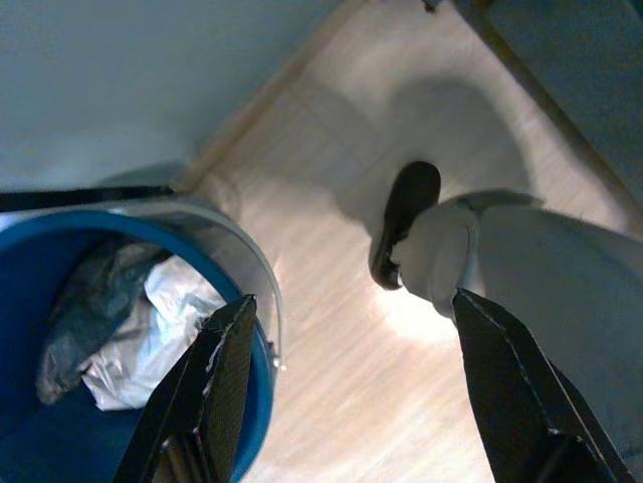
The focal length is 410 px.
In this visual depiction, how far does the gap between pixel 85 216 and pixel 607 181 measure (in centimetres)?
65.1

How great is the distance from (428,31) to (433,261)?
0.392m

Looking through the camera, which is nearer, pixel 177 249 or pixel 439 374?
pixel 177 249

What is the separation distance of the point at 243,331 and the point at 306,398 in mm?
592

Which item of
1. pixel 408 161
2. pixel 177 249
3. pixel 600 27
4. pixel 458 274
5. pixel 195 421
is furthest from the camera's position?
pixel 408 161

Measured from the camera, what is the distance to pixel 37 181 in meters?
0.297

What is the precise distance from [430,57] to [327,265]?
13.04 inches

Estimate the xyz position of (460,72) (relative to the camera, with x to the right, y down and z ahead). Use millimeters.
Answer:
(192, -235, 568)

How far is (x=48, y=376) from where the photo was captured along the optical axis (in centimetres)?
43.2

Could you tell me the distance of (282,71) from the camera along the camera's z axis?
53.1 cm

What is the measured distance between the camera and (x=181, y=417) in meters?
0.070

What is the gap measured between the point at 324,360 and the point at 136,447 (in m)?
0.593

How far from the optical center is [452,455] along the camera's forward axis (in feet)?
2.131

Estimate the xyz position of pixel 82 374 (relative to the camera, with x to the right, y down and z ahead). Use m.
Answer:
(-0.267, 0.149, 0.447)

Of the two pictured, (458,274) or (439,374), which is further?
(439,374)

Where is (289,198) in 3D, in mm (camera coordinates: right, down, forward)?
(-51, -62, 608)

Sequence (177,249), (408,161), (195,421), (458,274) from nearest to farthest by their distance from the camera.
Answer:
(195,421)
(458,274)
(177,249)
(408,161)

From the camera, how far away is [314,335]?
0.633m

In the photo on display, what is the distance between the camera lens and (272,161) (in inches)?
23.69

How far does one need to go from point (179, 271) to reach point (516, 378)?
36.4 centimetres

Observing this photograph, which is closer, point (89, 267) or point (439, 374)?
point (89, 267)

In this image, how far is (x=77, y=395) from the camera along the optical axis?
0.468 metres

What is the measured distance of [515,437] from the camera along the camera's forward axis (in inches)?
3.12
